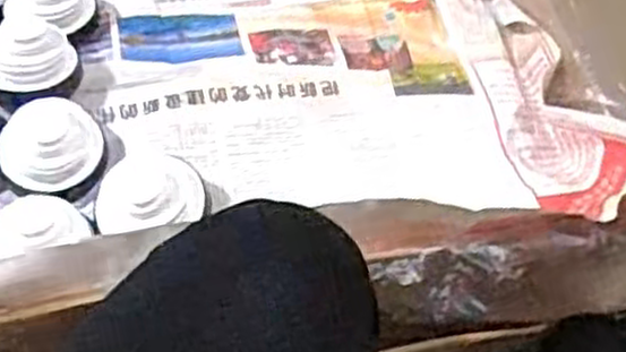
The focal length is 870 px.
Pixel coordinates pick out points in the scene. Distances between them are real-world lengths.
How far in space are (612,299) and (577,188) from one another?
0.127 meters

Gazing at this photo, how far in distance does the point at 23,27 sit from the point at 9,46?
0.025m

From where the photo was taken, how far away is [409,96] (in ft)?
2.557

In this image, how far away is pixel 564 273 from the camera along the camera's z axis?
630 mm

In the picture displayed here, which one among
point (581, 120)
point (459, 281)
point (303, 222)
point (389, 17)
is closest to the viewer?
point (303, 222)

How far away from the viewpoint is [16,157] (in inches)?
25.94

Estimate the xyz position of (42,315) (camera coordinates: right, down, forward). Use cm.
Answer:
(-18.7, 9.6, 59.4)

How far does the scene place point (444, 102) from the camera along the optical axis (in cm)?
77.8

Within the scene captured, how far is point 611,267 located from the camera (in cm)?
62.9

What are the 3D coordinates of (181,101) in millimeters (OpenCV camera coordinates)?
(-112, -64, 734)

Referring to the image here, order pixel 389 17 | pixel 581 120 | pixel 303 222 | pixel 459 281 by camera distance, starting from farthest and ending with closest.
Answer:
pixel 389 17 → pixel 581 120 → pixel 459 281 → pixel 303 222

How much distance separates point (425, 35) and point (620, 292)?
301mm

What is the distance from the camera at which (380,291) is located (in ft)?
2.092

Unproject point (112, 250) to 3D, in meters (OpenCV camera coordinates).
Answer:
(-0.136, 0.051, 0.586)

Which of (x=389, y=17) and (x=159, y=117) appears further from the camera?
(x=389, y=17)

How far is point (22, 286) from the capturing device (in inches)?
22.80

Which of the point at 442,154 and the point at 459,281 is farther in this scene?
the point at 442,154

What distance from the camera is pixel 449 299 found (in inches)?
25.09

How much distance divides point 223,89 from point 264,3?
13.0 cm

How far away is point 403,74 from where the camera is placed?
2.592 feet

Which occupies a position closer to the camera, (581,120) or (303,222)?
(303,222)

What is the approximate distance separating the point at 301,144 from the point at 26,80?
23.5cm

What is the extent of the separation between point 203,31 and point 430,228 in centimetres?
30.3
